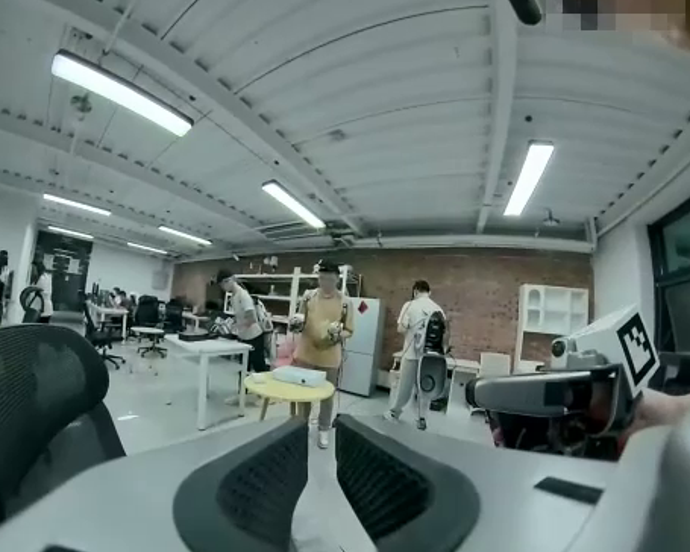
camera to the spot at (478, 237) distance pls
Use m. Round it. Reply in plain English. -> Its depth is about 3.4 m.
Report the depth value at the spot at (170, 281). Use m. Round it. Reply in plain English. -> The camera is 5.3 m from the spot at (170, 281).
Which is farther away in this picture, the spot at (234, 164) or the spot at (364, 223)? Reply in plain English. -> The spot at (364, 223) sits farther back.
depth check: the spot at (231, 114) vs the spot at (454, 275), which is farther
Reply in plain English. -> It would be the spot at (454, 275).
